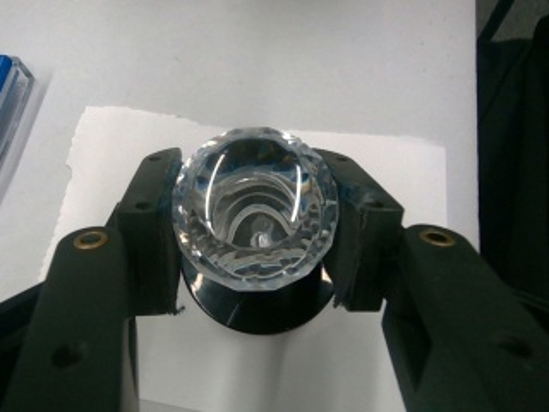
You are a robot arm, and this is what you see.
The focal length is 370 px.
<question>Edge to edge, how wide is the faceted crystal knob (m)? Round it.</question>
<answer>0.04 m</answer>
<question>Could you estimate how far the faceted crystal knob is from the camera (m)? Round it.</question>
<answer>0.09 m</answer>
